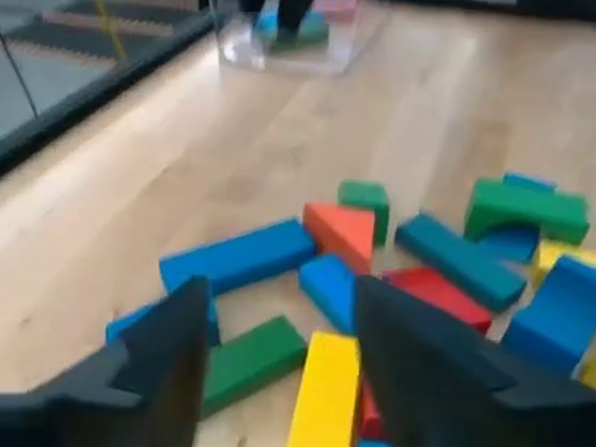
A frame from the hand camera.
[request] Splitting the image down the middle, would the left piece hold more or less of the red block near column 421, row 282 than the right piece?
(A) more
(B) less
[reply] B
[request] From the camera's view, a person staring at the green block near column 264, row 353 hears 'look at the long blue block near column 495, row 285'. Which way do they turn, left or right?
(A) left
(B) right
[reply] B
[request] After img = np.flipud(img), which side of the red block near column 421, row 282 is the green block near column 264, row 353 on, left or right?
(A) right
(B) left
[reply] B
